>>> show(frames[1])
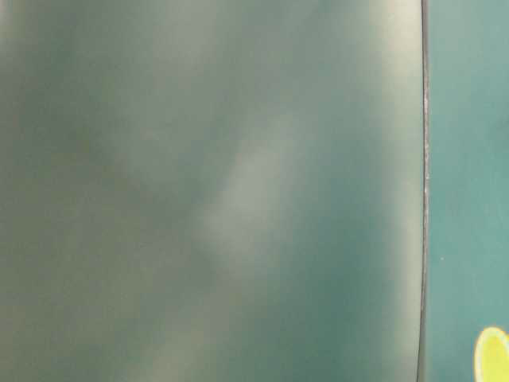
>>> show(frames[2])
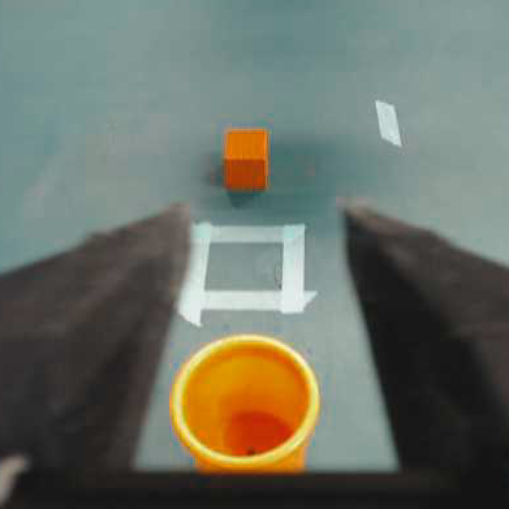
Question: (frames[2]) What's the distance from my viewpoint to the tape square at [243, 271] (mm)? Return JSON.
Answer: {"value_mm": 449}

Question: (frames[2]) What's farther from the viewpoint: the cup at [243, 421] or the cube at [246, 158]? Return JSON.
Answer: {"value": "cube"}

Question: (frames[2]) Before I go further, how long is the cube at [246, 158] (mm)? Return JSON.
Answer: {"value_mm": 37}

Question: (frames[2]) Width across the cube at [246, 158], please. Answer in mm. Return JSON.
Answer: {"value_mm": 25}

